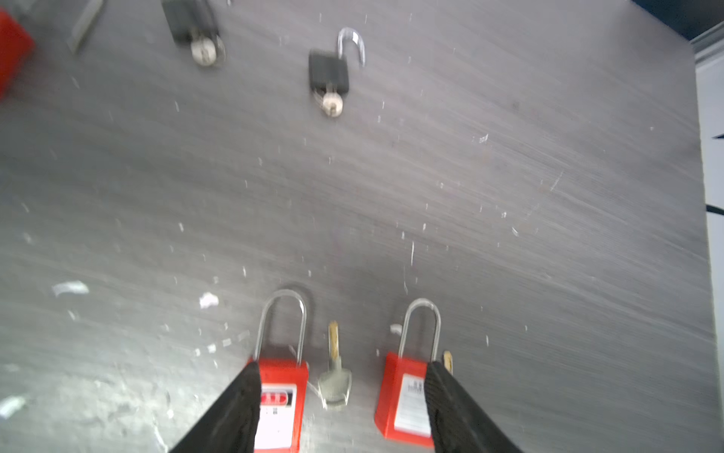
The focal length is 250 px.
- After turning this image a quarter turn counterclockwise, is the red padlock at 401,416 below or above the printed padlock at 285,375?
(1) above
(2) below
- 1
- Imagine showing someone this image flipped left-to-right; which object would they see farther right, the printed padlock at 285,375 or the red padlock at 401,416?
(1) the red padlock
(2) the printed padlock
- 2
